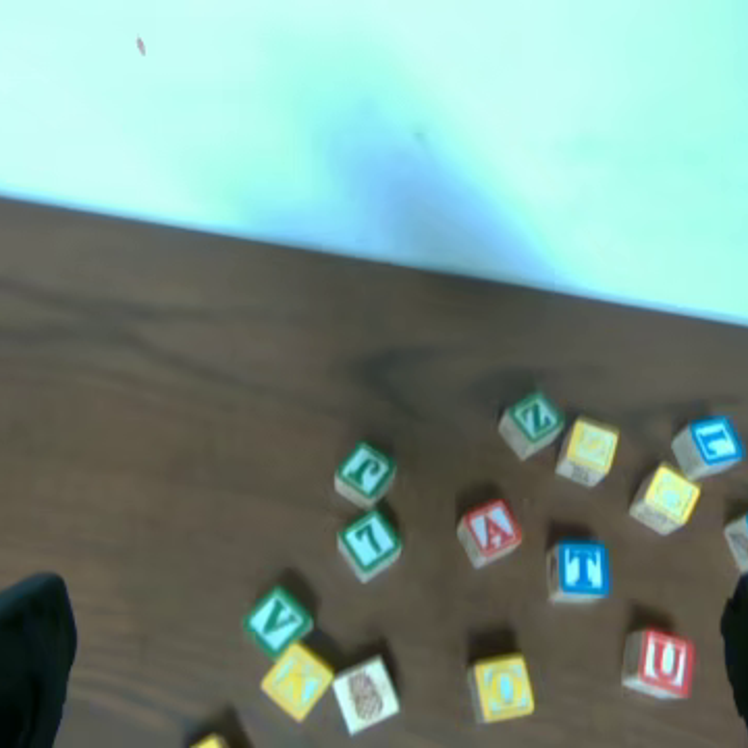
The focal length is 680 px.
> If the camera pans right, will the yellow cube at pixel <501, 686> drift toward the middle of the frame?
Yes.
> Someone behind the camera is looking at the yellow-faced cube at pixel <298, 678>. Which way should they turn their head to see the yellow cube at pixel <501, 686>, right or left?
Right.
